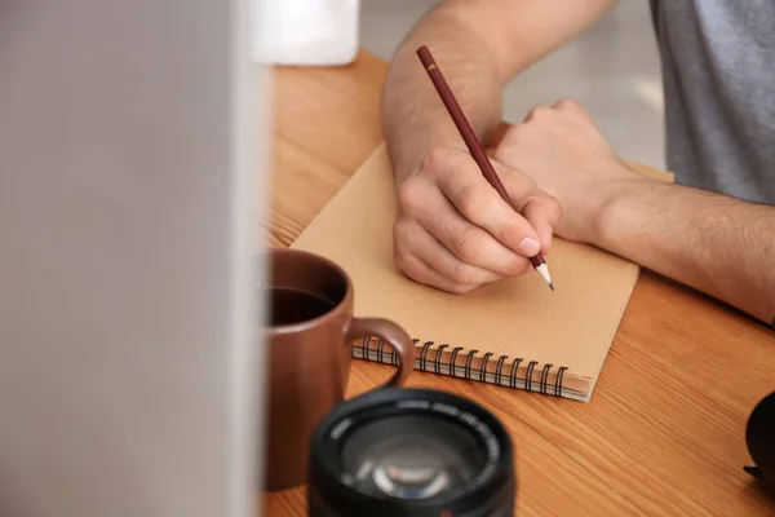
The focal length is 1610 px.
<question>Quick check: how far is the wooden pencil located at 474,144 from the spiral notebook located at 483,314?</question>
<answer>Approximately 10.4 cm</answer>
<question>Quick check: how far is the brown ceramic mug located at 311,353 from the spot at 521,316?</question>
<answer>Approximately 18.8 cm</answer>
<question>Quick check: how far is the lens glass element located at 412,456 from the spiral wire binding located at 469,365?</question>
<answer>Approximately 18.3 cm</answer>
